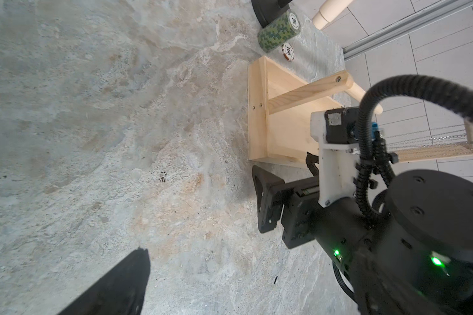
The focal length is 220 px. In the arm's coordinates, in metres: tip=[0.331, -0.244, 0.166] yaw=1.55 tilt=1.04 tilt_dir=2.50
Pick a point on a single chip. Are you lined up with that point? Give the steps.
Single chip: pixel (287, 51)
Where the gripper would land if lowered vertically: (132, 232)
Gap right in the picture: about 0.243 m
Gap up in the picture: about 0.305 m
Picture right, in the arm's axes = (cos(yaw), sin(yaw)) = (cos(1.55), sin(1.55)) = (0.021, 1.000)
Picture up, in the arm's axes = (-sin(yaw), cos(yaw)) = (-1.000, 0.021)
Move = gap right * picture right + gap up * picture up = 0.243 * (0.021, 1.000) + 0.305 * (-1.000, 0.021) = (-0.300, 0.249) m
Goal = tip + move = (0.331, -0.244) + (-0.300, 0.249) = (0.031, 0.005) m
Length of the move = sqrt((-0.300)^2 + 0.249^2) = 0.390 m
Lined up (within 0.02 m)? 0.390 >= 0.02, so no
